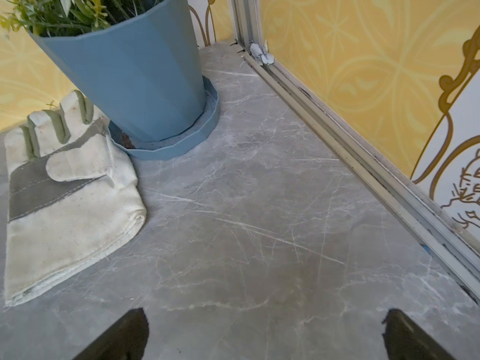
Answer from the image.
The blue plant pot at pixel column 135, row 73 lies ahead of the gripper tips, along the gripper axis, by 169 millimetres.
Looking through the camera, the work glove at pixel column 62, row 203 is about 261 millimetres away.
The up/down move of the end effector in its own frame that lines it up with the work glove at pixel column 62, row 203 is 48 millimetres down.
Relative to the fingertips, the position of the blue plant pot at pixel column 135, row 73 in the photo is higher.
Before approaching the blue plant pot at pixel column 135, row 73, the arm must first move 110 millimetres to the left and 70 millimetres up.
